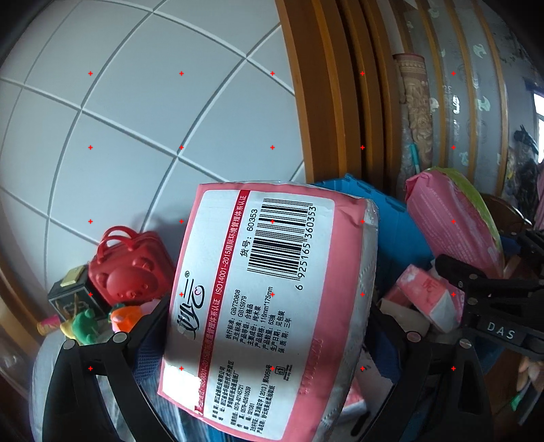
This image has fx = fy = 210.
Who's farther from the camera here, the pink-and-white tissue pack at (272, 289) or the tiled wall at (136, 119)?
Seen from the camera, of the pink-and-white tissue pack at (272, 289) and the tiled wall at (136, 119) the further one is the tiled wall.
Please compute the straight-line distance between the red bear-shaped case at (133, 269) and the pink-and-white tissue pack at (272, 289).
distance from the red bear-shaped case at (133, 269) to the pink-and-white tissue pack at (272, 289) is roughly 619 millimetres
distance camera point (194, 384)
Point (194, 384) appears at a camera distance of 72 millimetres.
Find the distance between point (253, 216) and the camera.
Along the camera's viewing axis, point (253, 216) is 88 millimetres out.
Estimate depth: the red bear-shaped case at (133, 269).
The distance between the camera and the red bear-shaped case at (133, 269) comes out to 532 millimetres.
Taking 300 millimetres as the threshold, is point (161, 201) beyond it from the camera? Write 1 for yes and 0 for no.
1
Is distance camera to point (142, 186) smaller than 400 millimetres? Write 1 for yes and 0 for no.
0
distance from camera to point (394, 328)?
The picture puts point (394, 328) at a depth of 71 millimetres.
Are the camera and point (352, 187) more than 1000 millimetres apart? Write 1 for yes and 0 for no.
0
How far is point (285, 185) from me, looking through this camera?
The distance from the camera to point (285, 185) is 92 millimetres.
